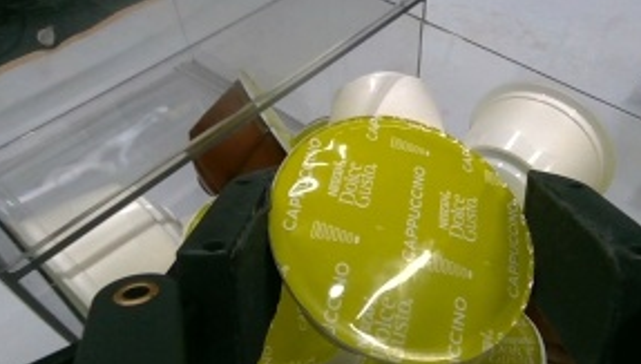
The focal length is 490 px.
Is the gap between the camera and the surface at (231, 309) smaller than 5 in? yes
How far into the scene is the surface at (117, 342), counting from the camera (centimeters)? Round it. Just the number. 6
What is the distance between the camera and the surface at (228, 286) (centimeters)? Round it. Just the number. 7
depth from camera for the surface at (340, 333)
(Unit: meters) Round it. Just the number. 0.08
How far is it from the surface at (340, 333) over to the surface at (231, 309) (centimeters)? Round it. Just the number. 2
